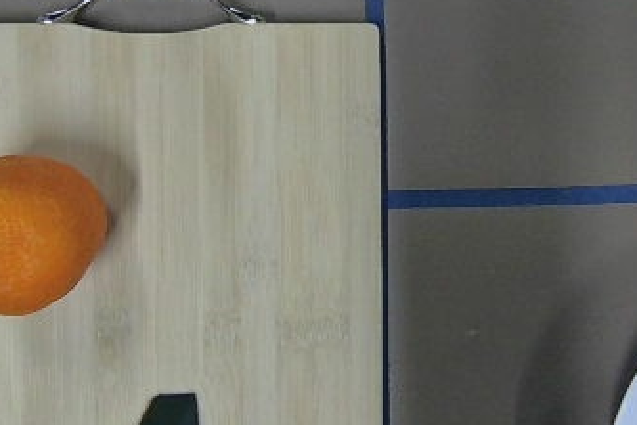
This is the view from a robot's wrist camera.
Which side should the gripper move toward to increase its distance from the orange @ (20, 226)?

right

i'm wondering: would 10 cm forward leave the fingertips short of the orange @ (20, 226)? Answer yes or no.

yes

